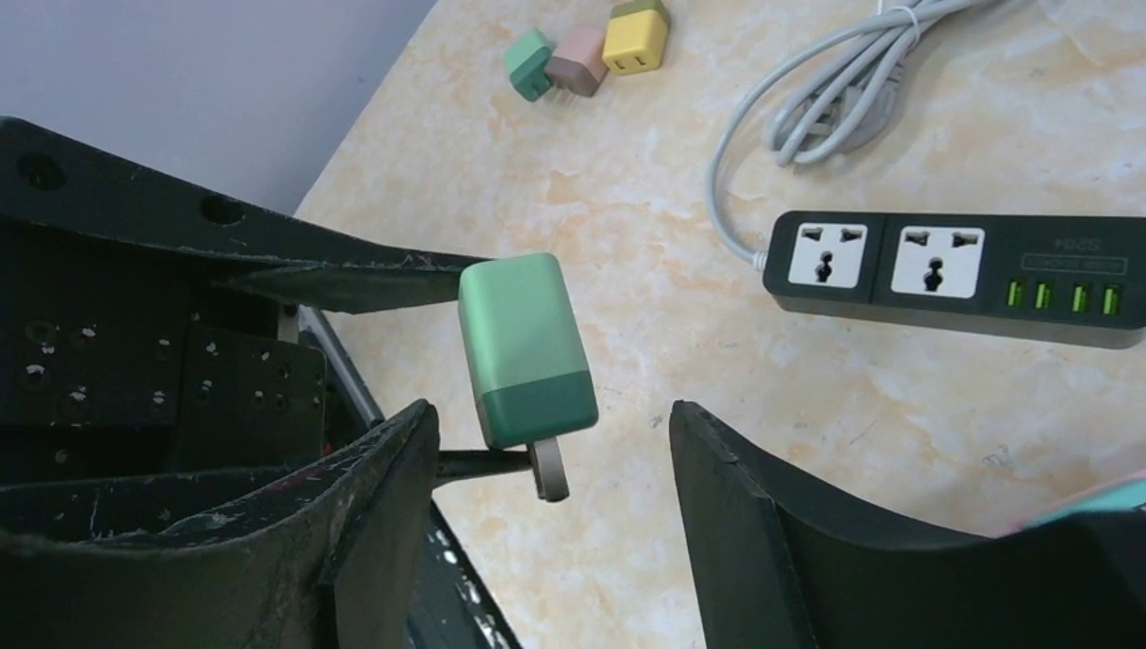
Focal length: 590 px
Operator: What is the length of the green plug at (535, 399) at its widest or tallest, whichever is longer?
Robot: About 4.4cm.
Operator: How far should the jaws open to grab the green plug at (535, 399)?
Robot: Close to 2.7cm.
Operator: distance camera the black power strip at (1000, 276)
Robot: It's 25.6cm away.
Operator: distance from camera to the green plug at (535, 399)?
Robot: It's roughly 13.6cm from the lens.
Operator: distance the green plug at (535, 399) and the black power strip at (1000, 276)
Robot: Roughly 23.5cm in a straight line.
